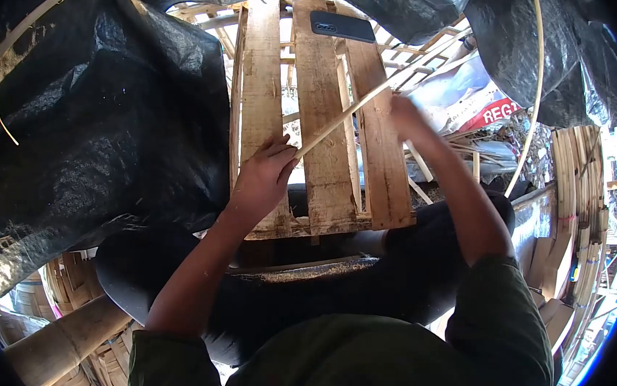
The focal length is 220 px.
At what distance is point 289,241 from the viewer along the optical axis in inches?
29.69

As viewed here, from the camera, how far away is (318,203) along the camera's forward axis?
0.386m

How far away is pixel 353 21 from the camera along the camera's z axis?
41.9 cm

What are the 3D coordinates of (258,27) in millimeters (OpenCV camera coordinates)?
(-110, -372, 395)

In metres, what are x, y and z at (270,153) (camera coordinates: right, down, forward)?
(-0.058, -0.060, 0.332)

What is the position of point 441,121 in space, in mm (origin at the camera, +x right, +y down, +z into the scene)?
(537, -277, 750)

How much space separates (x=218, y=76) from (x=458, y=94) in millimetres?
760

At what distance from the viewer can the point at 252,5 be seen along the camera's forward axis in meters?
0.398

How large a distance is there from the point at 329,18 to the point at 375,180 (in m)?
0.389

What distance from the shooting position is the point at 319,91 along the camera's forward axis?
1.337 feet

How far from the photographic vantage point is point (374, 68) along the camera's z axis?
0.430m

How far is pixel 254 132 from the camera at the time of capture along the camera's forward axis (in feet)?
1.248

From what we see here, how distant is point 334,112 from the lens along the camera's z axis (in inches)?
16.07

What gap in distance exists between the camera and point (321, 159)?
40.0 centimetres

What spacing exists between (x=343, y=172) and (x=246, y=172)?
0.577ft

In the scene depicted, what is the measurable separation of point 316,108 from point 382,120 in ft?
0.450

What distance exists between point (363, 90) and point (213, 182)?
1.793 feet

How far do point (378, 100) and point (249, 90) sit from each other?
264 millimetres
